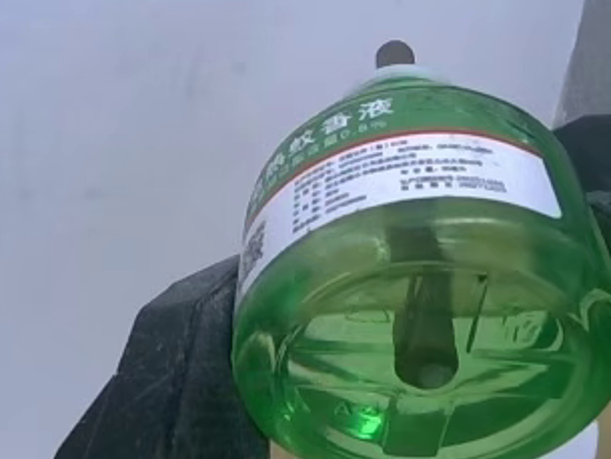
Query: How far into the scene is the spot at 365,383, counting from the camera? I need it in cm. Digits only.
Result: 8.8
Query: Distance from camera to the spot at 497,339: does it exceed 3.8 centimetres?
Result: Yes.
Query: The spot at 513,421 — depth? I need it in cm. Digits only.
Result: 9.1
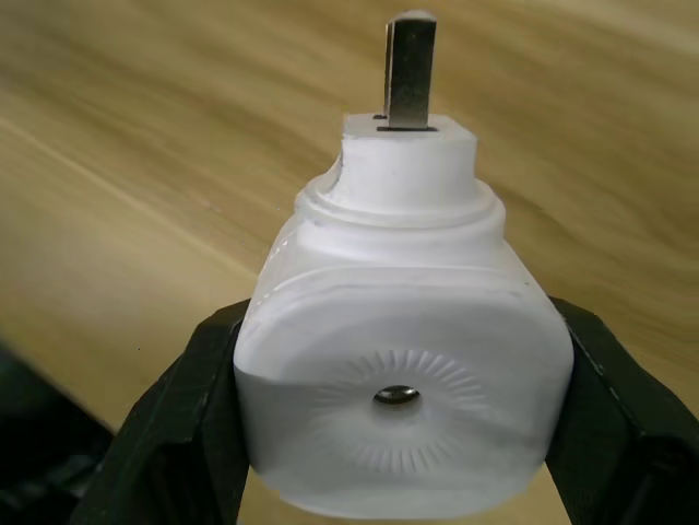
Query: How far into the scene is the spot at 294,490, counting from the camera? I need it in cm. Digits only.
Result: 7.9
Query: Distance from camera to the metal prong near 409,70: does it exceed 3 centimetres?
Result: Yes.
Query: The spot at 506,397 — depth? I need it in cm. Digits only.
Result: 6.9
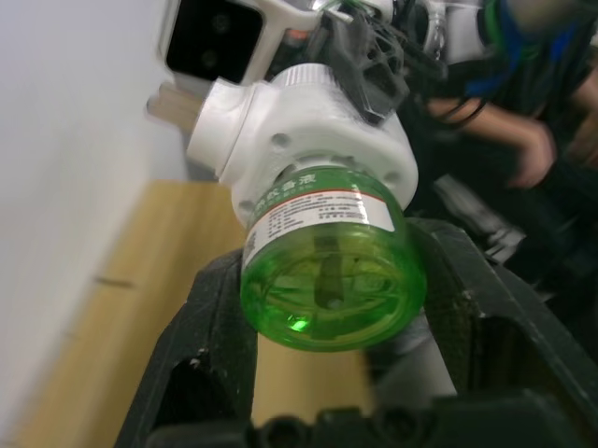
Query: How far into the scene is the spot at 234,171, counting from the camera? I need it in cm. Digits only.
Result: 11.4
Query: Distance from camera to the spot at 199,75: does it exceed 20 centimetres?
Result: No.
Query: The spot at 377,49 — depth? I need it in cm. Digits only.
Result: 12.5
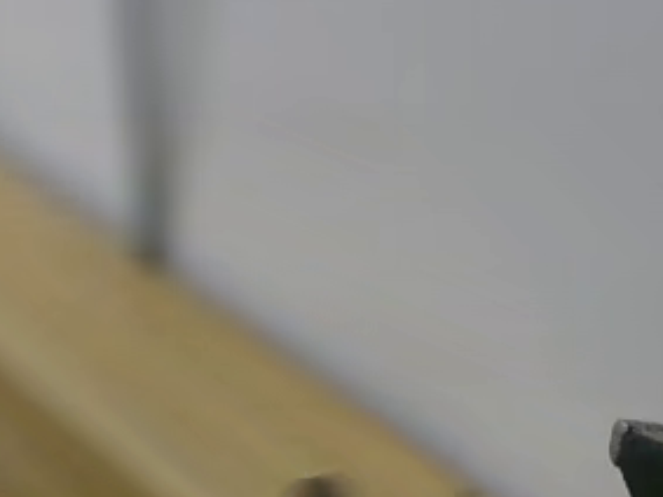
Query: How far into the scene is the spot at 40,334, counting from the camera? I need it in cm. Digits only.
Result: 26.7
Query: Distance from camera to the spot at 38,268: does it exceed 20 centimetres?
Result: Yes.
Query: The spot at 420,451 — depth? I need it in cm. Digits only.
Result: 25.5
